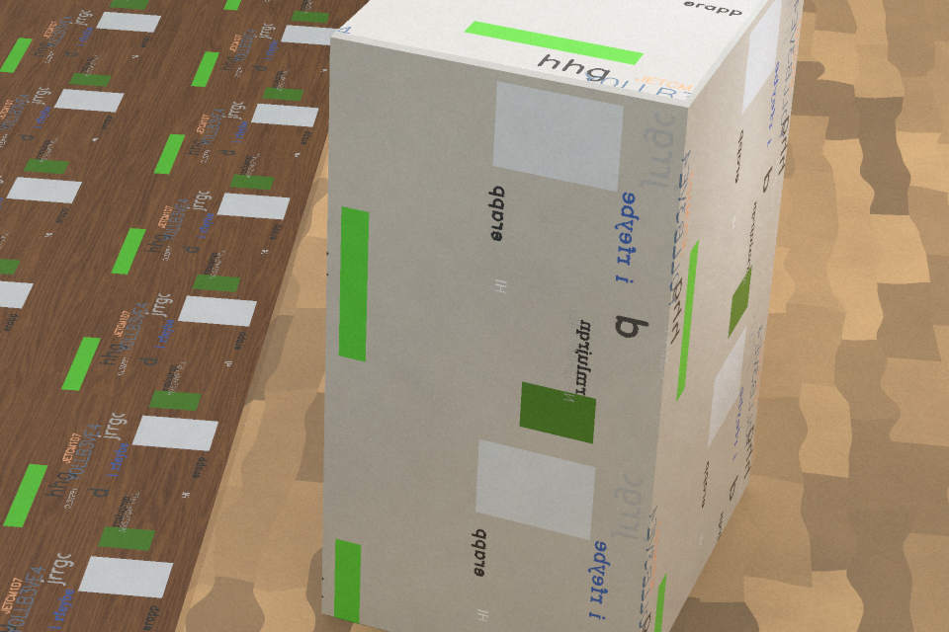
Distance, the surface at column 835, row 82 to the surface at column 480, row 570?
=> 0.286 m
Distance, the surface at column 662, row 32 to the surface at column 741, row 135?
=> 0.030 m
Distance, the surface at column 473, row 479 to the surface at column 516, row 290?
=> 0.041 m
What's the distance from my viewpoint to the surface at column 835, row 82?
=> 0.724 m
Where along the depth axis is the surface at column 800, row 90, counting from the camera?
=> 0.719 m
